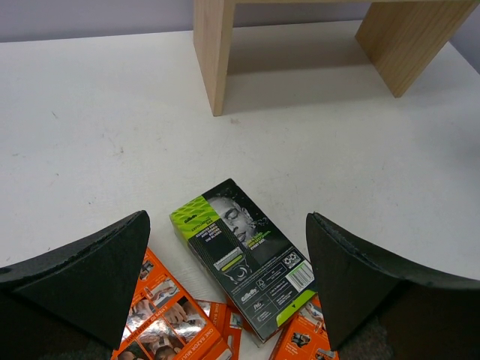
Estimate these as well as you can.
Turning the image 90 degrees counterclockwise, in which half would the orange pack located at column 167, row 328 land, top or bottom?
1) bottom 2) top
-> 1
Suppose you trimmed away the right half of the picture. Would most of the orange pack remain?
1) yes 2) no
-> 1
